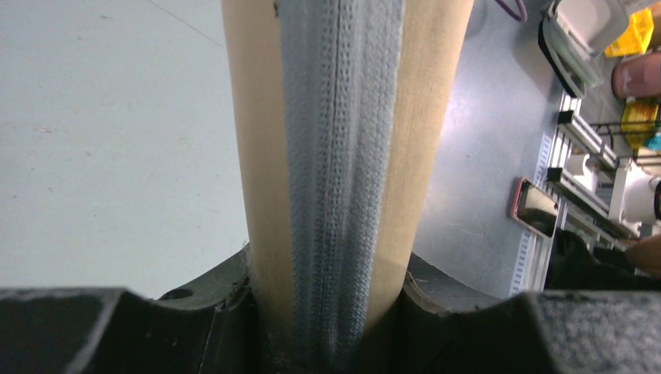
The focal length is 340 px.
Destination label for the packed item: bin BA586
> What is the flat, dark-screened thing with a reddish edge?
It looks like a mobile phone, perhaps in a reddish case.
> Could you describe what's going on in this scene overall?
A dark gripper is seen from close up, with a long tan item with a grey fabric strip down its middle right in front of it. Behind it is a smooth, pale grey work surface with a phone near its edge. Off to the right is a cluttered area with containers and other items, some of them yellow.
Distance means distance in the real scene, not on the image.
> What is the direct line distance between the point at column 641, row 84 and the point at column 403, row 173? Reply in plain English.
The vector from the point at column 641, row 84 to the point at column 403, row 173 has a length of 3649 mm.
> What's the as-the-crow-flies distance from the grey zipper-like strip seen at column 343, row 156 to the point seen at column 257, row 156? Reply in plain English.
Measured point to point, the grey zipper-like strip seen at column 343, row 156 and the point seen at column 257, row 156 are 17 mm apart.
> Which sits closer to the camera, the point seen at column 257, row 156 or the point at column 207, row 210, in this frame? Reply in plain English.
In this photo, of the point seen at column 257, row 156 and the point at column 207, row 210, the one closer to the camera is the point seen at column 257, row 156.
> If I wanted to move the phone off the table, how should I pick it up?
Gently, by its edges.
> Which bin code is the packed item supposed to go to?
It should go to bin BA586.
